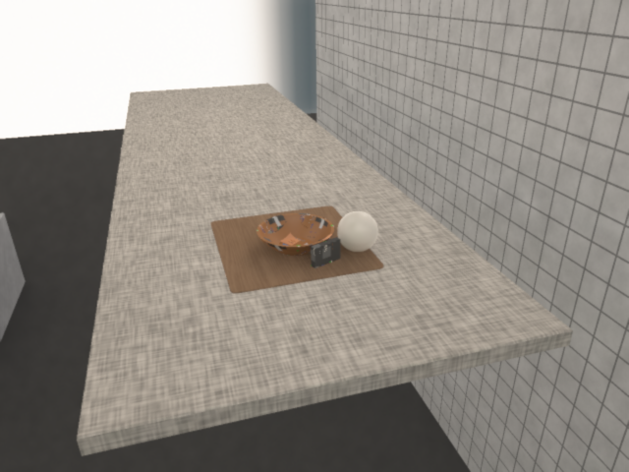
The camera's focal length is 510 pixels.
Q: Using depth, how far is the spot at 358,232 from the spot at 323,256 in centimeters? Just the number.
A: 6.6
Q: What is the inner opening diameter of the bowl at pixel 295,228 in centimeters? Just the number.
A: 11.9
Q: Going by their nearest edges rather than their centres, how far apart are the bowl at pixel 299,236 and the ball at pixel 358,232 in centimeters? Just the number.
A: 0.5
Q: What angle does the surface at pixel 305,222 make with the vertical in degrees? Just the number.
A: 41
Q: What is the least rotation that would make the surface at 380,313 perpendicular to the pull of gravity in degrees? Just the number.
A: 0
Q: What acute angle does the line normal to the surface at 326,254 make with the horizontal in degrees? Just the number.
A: 0
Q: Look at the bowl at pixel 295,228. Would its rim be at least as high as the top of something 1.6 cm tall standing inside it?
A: Yes.
